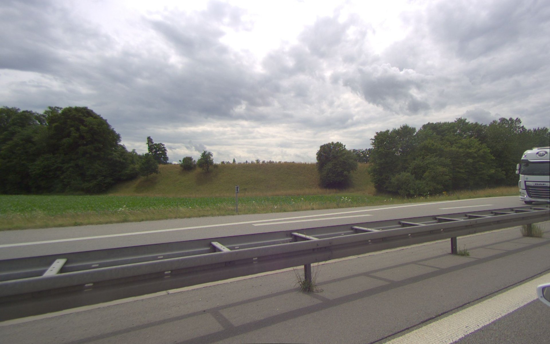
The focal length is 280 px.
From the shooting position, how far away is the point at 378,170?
2489 inches

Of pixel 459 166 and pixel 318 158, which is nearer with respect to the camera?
pixel 459 166

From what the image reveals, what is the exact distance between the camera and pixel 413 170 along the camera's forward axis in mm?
58810

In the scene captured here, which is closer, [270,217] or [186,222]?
[186,222]

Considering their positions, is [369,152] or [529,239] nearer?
[529,239]

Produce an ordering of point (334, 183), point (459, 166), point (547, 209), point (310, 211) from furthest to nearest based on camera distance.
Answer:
point (334, 183) > point (459, 166) > point (310, 211) > point (547, 209)

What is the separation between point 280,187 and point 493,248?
69.7 m

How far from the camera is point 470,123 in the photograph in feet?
223

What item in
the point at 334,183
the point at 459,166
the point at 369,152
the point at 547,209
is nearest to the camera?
the point at 547,209

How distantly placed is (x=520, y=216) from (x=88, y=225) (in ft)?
41.6

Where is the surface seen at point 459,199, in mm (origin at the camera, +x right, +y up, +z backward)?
(13427, -1782, -20783)

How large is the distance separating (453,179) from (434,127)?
16620 mm

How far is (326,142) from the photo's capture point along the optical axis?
259 feet

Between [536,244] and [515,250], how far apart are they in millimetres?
919

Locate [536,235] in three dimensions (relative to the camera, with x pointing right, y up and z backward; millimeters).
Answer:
(7150, -1625, -7776)

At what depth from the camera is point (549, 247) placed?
612 cm

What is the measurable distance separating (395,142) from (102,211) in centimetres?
5656

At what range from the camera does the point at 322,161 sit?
7808 centimetres

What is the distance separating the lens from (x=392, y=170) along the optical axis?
2475 inches

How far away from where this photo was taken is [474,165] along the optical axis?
185 ft

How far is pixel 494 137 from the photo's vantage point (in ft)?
212

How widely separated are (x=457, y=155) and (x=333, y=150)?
30982 millimetres

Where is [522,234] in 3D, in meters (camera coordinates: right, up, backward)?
(6.86, -1.63, -7.89)
